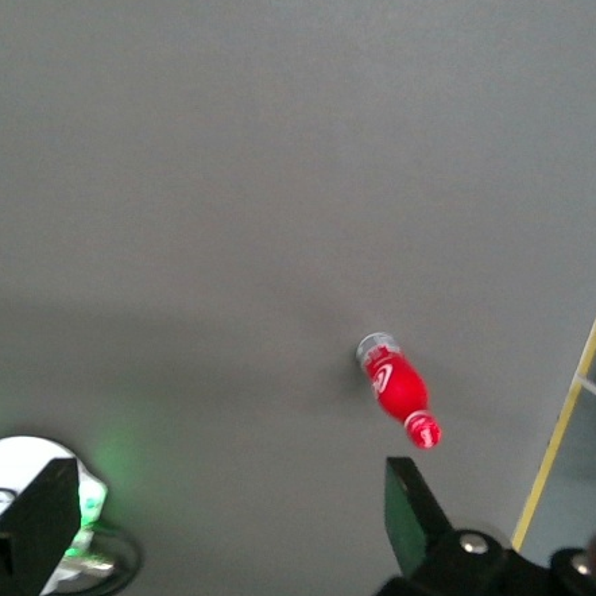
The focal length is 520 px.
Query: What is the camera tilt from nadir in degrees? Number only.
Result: 20
